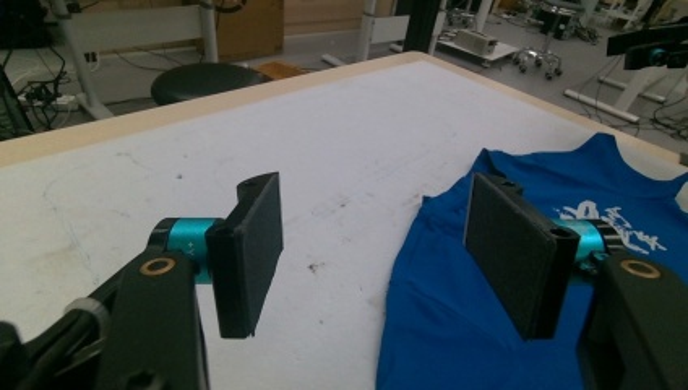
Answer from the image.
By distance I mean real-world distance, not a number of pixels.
The distance separating the spot at pixel [584, 226] and the spot at pixel [5, 134] is roughly 181.7 cm.
From where the picture was taken, the spot at pixel [161, 116] is about 40.1 cm away.
The spot at pixel [38, 197] has a depth from the camera of 28.2 cm.
